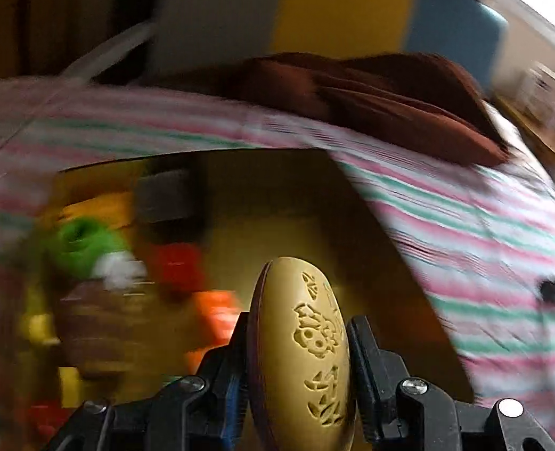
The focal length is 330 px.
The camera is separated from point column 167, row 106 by 44.3 cm.
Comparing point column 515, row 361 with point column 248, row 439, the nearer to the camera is point column 248, row 439.
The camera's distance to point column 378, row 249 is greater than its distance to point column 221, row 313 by 5.7 cm.
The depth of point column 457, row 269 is 33.0 cm.
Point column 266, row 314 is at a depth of 9.2 cm.
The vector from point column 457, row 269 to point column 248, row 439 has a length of 28.4 cm.
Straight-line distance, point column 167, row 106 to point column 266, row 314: 43.5 cm.
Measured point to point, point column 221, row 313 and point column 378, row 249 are 14.4 cm apart.
